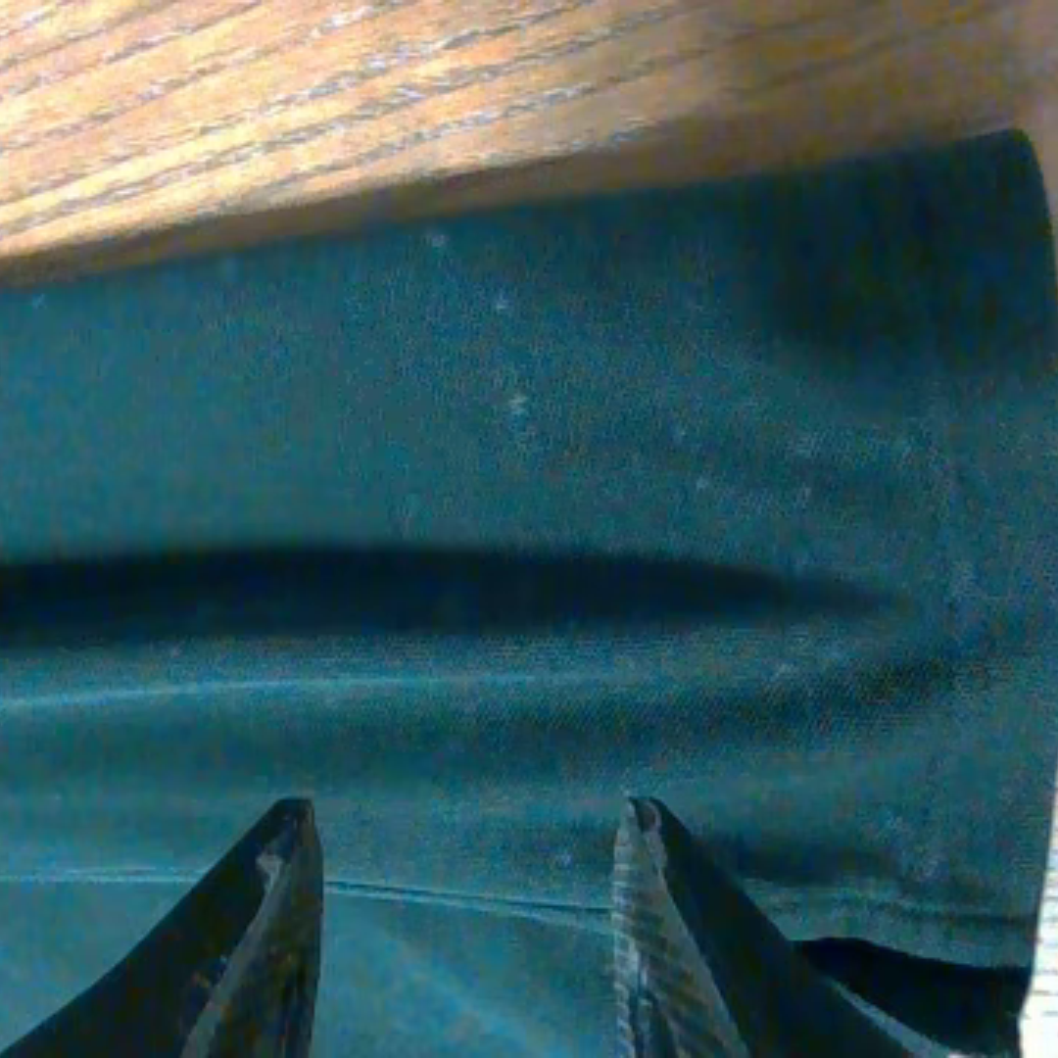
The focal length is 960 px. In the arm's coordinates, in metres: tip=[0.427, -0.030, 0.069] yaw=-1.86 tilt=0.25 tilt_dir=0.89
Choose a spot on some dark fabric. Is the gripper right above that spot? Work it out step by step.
Dark fabric: pixel (474, 524)
Going straight down, the gripper lands at: (572, 587)
Offset right in the image ≈ -0.018 m
Offset up in the image ≈ 0.010 m
Image right, in the arm's axes = (cos(yaw), sin(yaw)) = (cos(-1.86), sin(-1.86)) = (-0.285, -0.958)
Image up, in the arm's axes = (-sin(yaw), cos(yaw)) = (0.958, -0.285)
Move = offset right · image right + offset up · image up = -0.018 · (-0.285, -0.958) + 0.010 · (0.958, -0.285) = (0.015, 0.014) m
Goal = tip + move = (0.427, -0.030) + (0.015, 0.014) = (0.442, -0.016) m
Distance to move = √(0.015² + 0.014²) = 0.021 m
Lined up (within 0.02 m)? 0.021 ≥ 0.02, so no
